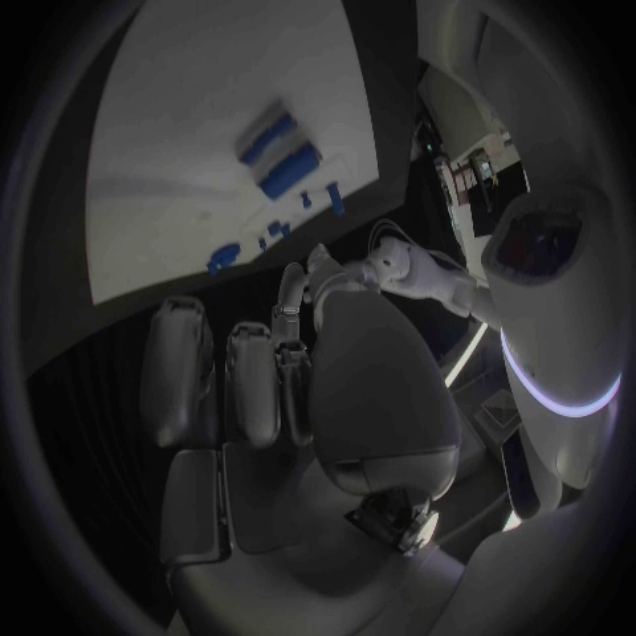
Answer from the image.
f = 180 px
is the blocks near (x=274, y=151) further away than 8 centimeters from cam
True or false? True.
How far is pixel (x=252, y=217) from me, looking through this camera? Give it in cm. 27
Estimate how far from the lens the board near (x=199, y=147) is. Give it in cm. 10
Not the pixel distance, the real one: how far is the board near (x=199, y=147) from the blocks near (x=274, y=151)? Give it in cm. 8
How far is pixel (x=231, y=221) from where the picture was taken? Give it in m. 0.25
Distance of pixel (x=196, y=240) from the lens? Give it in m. 0.24
